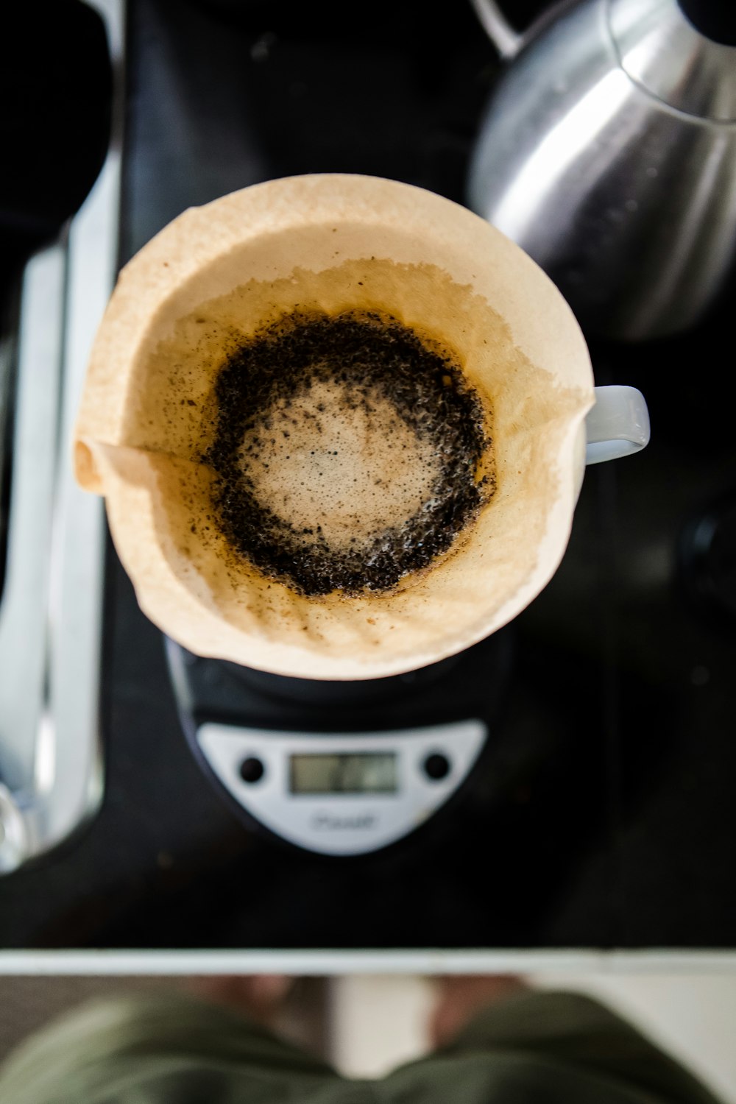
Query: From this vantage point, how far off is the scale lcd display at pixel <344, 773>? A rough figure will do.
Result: The depth is 18 in.
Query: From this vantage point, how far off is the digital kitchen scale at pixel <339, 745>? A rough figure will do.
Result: The depth is 18 in.
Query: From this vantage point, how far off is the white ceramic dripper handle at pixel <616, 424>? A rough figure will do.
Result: The depth is 13 in.
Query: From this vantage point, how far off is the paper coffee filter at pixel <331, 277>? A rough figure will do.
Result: The depth is 15 in.
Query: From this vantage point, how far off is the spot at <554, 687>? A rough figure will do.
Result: The depth is 19 in.
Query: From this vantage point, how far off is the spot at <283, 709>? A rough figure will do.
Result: The depth is 18 in.
